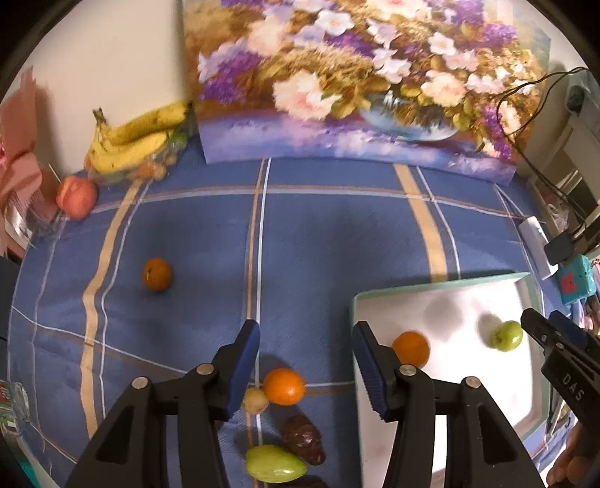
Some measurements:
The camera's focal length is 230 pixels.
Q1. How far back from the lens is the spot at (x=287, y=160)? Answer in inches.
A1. about 12.2 inches

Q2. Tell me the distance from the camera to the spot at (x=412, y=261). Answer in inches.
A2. about 9.4 inches

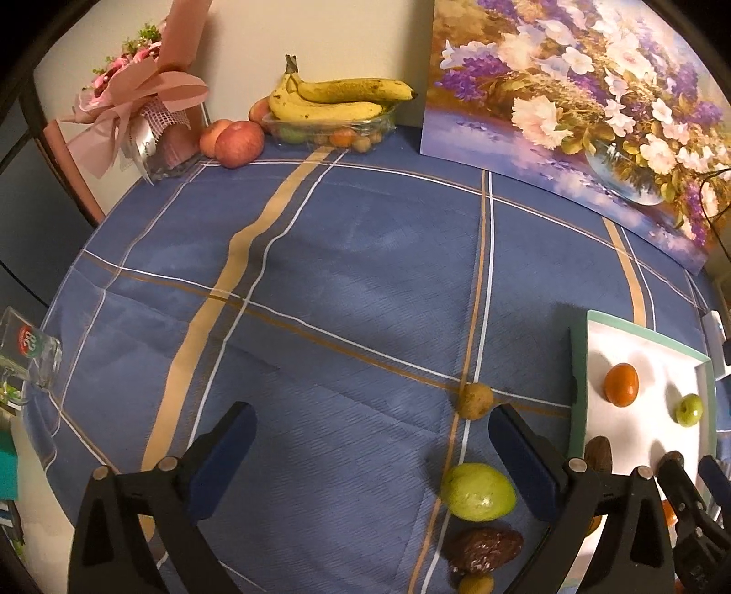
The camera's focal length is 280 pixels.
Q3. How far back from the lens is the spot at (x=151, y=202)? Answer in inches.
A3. about 12.6 inches

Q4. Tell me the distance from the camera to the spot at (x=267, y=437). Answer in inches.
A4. about 7.0 inches

